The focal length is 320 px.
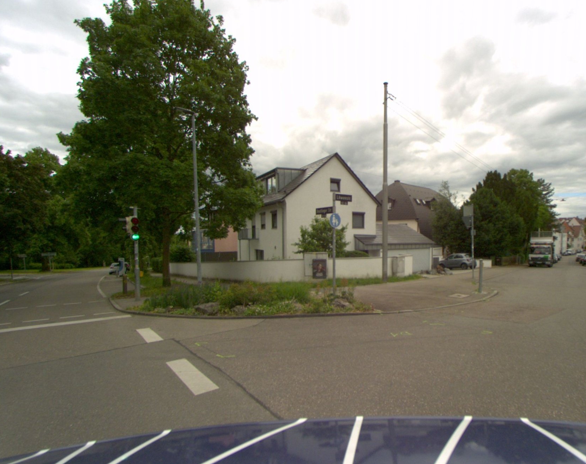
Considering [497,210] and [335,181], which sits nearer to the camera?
[335,181]

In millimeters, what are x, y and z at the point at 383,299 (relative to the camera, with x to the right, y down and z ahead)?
(3048, 2251, 10204)

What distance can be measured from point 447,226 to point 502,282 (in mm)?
19861

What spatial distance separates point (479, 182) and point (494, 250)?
44.1 feet

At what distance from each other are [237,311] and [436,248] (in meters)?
29.1

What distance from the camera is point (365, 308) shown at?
8.94 meters

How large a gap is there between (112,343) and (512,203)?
41898 millimetres

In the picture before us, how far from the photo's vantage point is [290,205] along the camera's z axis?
22946mm

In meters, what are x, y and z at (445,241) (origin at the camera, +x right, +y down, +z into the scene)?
(17.08, 0.92, 33.17)

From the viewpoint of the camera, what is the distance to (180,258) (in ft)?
107

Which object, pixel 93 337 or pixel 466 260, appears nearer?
pixel 93 337

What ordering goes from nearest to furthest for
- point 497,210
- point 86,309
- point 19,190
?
point 86,309, point 497,210, point 19,190

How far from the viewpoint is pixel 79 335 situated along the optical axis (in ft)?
26.8

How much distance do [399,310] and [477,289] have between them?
530cm

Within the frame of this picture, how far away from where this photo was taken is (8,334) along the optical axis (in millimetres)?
8930

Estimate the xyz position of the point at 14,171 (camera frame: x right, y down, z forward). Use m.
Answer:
(-25.57, -5.48, 37.46)

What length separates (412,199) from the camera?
1505 inches

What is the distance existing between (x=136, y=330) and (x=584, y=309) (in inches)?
455

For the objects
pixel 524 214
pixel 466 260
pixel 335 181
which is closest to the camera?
pixel 335 181

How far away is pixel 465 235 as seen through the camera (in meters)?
31.7

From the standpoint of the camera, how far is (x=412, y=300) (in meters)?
9.73

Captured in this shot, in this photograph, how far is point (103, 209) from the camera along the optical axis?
30.1 m

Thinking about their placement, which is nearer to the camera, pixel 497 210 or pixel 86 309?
pixel 86 309
